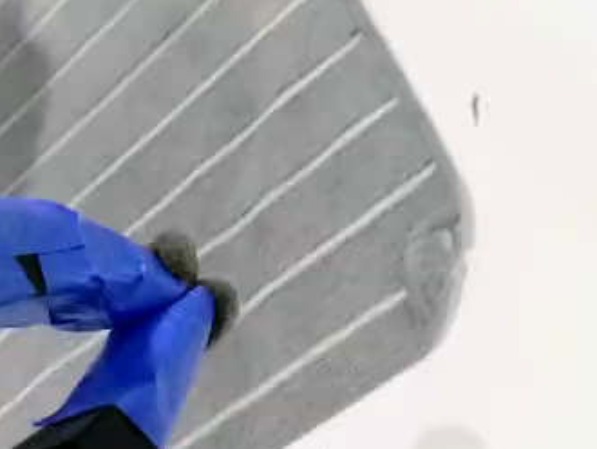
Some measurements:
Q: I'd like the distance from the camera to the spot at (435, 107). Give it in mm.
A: 214
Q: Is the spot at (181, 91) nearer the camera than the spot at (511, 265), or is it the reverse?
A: spot at (511, 265)
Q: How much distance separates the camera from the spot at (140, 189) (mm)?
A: 260
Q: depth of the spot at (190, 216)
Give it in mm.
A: 252
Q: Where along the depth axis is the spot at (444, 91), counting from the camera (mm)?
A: 212
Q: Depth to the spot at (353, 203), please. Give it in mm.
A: 226
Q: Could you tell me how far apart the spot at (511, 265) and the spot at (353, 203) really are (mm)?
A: 45
